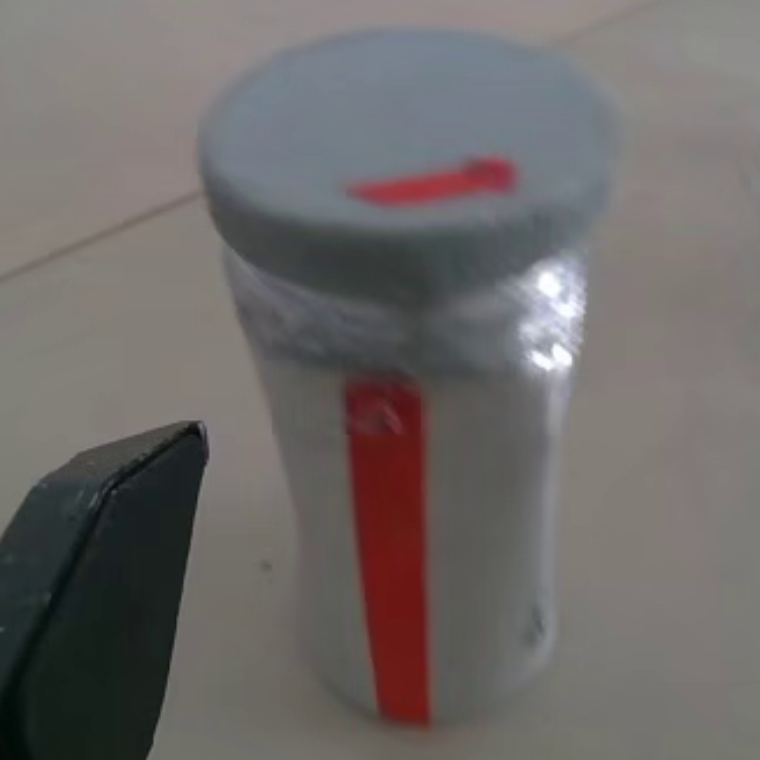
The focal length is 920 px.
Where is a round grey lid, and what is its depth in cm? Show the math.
Position in the image: (403, 166)
Opposite edges: (201, 167), (612, 167)
Apparent size = 612 - 201 = 411 px
Physical size ~ 4.7 cm
Distance = focal length * physical size / apparent size = 920 * 4.7 / 411 = 10.5 cm
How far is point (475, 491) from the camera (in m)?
0.126
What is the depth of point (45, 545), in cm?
7.0
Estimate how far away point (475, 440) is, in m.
0.118
